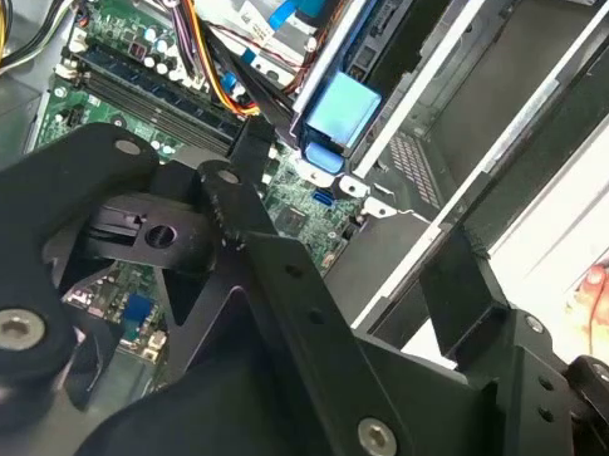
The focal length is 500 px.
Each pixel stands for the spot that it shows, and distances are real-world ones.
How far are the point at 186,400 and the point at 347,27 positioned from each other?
0.174 metres

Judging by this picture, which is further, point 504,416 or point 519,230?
point 519,230

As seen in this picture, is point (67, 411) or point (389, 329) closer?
point (67, 411)

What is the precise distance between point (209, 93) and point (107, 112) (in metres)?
0.080

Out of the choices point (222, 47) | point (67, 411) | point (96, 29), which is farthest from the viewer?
point (96, 29)

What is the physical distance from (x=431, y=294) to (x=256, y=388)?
8.9 cm

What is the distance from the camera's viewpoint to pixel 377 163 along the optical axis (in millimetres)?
260

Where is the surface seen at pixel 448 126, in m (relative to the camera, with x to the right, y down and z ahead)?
(0.097, -0.069, 0.330)

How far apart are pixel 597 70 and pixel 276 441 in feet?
0.588

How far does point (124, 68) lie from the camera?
0.340 meters

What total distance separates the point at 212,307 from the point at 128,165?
3.3 centimetres

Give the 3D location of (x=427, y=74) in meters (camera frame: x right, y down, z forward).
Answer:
(0.051, -0.063, 0.201)

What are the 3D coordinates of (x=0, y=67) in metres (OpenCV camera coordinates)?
(-0.205, -0.109, 0.342)

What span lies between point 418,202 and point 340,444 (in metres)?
0.192

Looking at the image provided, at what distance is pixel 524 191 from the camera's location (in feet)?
0.664

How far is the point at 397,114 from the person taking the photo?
0.210 metres

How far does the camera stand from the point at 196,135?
1.185 feet

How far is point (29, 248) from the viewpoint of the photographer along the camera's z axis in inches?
2.85

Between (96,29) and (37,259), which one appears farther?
(96,29)

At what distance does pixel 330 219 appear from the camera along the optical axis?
393 mm

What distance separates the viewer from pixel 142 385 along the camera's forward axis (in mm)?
406

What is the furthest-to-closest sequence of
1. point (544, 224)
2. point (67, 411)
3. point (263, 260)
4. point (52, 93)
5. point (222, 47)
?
point (544, 224) → point (52, 93) → point (222, 47) → point (263, 260) → point (67, 411)

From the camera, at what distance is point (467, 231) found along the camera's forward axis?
152mm
